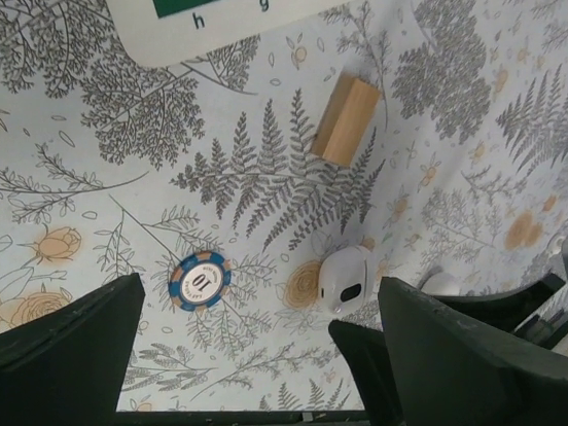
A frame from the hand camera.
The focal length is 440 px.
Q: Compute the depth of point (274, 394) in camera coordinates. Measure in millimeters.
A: 353 mm
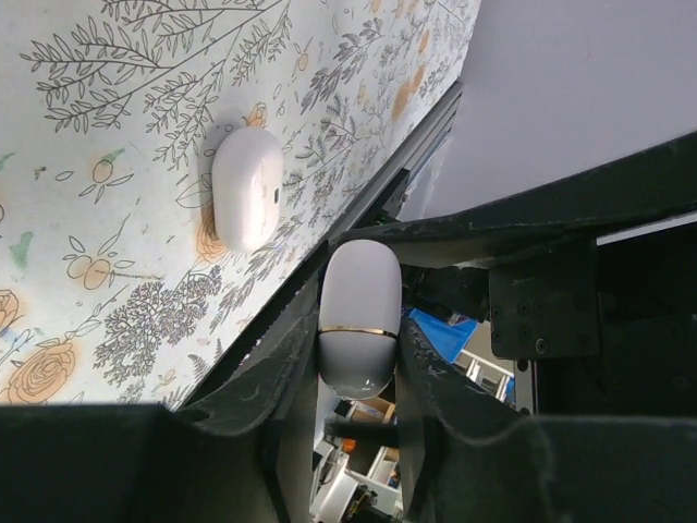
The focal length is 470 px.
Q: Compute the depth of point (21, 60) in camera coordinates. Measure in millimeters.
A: 125 mm
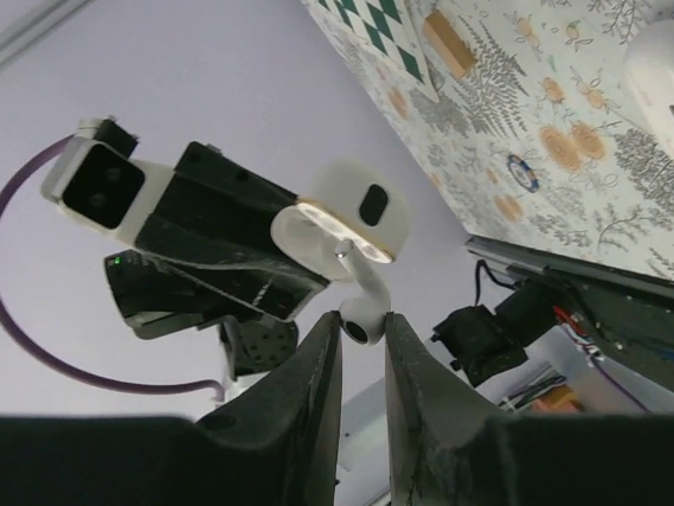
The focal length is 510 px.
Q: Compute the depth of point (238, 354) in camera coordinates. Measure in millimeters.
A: 433 mm
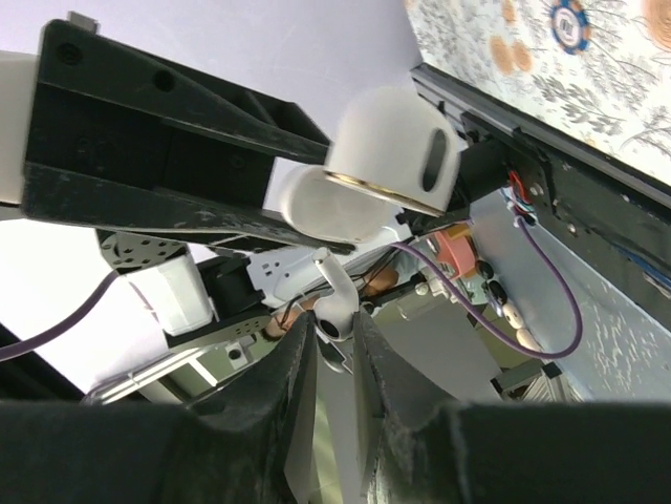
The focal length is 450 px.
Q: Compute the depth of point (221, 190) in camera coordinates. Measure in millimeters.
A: 212 mm
